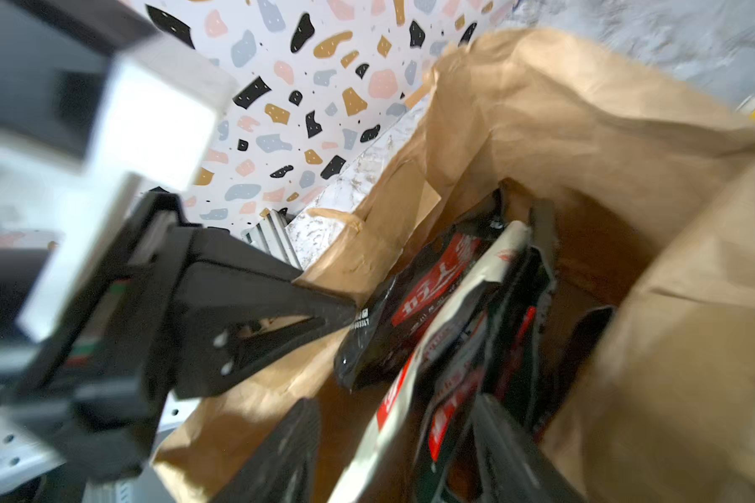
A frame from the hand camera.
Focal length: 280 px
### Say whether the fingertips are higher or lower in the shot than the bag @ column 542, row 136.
lower

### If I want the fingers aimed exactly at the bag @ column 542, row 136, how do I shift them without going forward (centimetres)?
7.7 cm to the right; 7.1 cm up

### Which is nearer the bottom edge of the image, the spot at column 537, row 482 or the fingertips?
the spot at column 537, row 482

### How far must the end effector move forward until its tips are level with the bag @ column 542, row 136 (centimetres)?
10.1 cm

